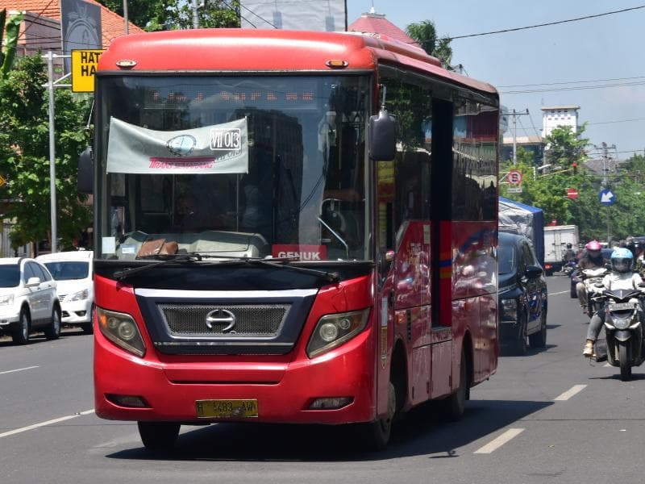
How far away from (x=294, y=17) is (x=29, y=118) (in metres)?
8.96

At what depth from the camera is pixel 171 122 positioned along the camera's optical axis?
33.2 feet

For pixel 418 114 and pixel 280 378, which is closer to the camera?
pixel 280 378

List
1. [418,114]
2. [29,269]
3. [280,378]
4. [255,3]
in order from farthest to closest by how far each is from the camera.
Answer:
[255,3]
[29,269]
[418,114]
[280,378]

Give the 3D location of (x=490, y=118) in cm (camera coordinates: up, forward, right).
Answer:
(133, 1493, 182)

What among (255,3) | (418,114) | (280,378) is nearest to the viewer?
(280,378)

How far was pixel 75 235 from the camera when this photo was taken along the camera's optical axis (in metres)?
44.7

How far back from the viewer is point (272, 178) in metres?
9.98

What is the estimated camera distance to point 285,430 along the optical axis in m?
12.3

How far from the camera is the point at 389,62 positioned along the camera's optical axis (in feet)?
34.3

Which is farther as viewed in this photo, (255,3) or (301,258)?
(255,3)

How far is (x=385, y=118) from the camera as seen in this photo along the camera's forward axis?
9.65 m

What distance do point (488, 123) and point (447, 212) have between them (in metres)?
2.29

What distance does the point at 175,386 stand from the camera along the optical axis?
986cm

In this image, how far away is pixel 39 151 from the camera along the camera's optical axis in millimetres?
43625

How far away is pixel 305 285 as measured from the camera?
9781 mm

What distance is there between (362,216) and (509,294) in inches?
521

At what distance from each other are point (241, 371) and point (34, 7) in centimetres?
5759

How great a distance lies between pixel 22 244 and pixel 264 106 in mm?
35658

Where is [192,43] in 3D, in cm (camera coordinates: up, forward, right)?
(147, 1023, -96)

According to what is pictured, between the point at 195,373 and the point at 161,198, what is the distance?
4.33 feet

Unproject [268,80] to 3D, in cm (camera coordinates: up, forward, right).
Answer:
(118, 1005, -39)

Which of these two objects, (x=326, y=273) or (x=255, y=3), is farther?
(x=255, y=3)
